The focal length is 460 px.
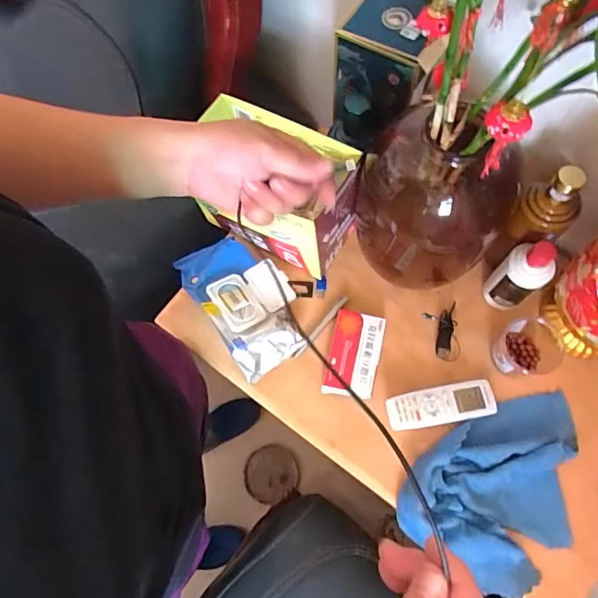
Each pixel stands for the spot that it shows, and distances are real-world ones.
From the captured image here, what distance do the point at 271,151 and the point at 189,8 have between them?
58.3 cm

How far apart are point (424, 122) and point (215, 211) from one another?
352mm

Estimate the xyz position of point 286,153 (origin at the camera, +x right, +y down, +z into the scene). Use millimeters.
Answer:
(-10, -118, 371)

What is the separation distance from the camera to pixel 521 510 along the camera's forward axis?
0.625 metres

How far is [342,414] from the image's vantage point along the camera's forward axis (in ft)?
2.249

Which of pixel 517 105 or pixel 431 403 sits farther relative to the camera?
pixel 431 403

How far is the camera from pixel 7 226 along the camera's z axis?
0.818 feet

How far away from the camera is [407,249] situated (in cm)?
62.5

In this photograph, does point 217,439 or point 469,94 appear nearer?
point 469,94

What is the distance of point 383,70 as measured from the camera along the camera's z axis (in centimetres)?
59.7

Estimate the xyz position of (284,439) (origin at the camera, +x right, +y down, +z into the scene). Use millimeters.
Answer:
(-38, 364, 1192)

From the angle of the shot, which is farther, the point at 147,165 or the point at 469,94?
the point at 469,94

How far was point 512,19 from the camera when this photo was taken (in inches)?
21.91

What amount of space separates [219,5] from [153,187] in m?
0.546

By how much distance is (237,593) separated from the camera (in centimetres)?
66.2

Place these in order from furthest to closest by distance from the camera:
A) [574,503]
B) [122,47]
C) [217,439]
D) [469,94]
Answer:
[217,439]
[122,47]
[574,503]
[469,94]

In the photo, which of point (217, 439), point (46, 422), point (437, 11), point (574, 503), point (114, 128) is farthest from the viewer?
point (217, 439)

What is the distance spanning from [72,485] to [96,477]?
0.014 metres

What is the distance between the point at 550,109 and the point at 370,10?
0.273m

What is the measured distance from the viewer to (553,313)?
0.711m

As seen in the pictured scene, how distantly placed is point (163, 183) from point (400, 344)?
1.521 ft

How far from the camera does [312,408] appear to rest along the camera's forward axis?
69.4 centimetres

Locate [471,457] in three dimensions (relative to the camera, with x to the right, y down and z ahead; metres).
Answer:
(0.240, 0.220, 0.637)
